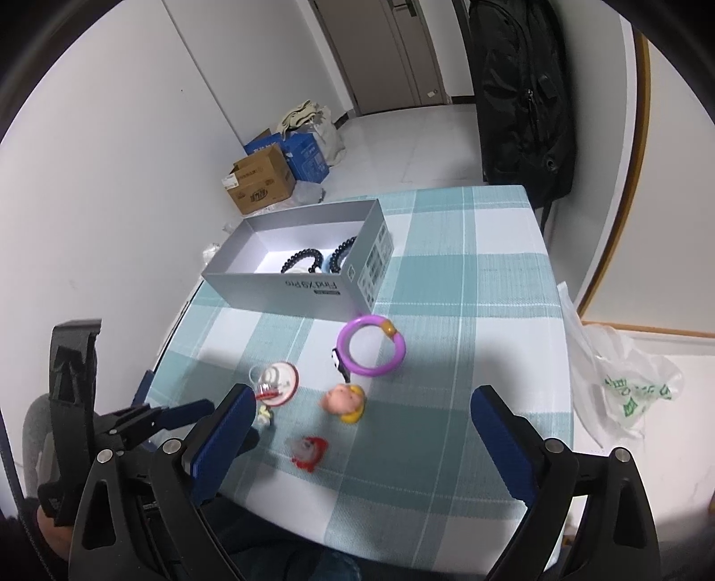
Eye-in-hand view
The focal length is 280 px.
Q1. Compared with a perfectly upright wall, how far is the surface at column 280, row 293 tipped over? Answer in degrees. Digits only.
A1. 1

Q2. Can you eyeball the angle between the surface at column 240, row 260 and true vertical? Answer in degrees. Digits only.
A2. 0

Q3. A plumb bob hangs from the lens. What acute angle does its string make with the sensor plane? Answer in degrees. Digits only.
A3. 45

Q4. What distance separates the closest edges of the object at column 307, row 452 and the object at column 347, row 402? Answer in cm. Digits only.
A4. 2.0

